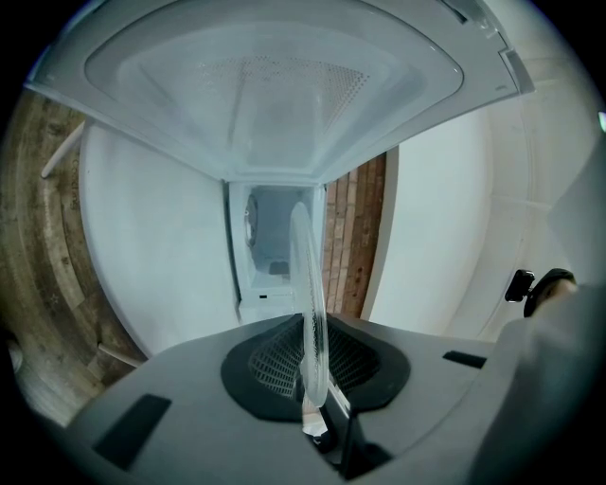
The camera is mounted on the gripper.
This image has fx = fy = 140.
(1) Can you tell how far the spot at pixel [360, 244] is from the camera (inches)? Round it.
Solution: About 32in
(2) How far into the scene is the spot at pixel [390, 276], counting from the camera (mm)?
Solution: About 759mm
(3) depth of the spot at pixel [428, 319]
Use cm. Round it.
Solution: About 108cm
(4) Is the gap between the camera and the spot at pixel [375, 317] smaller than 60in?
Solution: Yep
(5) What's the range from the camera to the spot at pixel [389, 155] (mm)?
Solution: About 647mm
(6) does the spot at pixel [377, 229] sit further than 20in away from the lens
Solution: Yep
